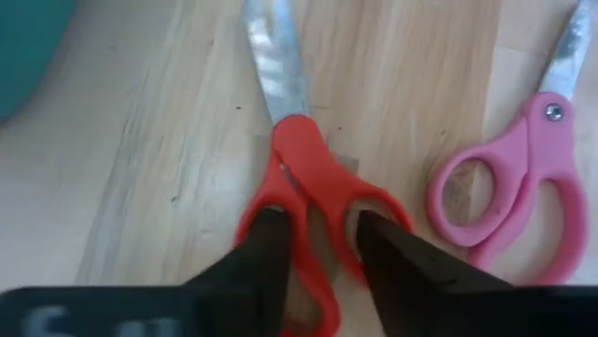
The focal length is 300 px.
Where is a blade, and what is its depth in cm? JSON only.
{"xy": [271, 28], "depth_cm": 9.2}
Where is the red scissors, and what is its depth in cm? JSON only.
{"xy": [306, 179], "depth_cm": 8.8}
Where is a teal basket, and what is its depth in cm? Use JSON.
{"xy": [34, 19], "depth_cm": 9.2}
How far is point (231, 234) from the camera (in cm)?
9.0
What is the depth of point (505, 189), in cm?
9.2
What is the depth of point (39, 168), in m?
0.093
